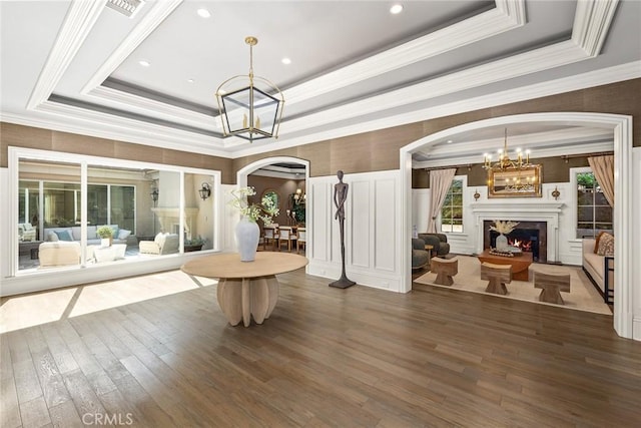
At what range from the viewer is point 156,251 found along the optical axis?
6.13 m

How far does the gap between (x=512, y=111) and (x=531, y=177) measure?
4169 millimetres

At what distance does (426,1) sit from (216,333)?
3.84 metres

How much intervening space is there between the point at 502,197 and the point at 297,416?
25.6 feet

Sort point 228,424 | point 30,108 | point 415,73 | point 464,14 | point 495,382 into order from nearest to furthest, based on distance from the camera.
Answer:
1. point 228,424
2. point 495,382
3. point 464,14
4. point 415,73
5. point 30,108

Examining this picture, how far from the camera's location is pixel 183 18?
265 cm

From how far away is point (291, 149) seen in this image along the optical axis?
5.94 metres

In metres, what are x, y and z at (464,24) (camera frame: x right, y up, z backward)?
(1.37, 1.80, -2.63)

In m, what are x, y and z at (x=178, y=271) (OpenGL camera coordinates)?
(-3.07, -1.24, -6.00)

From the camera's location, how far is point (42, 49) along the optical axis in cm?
276

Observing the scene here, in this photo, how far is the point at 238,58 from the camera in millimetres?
3391

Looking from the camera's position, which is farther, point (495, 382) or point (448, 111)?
point (448, 111)

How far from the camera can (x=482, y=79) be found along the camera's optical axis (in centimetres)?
327

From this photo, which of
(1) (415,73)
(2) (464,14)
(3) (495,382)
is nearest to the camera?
(3) (495,382)

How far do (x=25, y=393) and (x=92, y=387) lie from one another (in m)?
0.45

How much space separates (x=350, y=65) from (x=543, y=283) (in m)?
4.09

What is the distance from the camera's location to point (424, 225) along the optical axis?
884cm

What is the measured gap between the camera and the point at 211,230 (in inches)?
279

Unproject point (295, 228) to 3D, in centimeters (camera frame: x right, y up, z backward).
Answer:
(-80, -46, -901)

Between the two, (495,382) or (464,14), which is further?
(464,14)

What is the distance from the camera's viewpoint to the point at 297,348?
2.71 metres

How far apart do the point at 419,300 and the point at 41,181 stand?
655cm
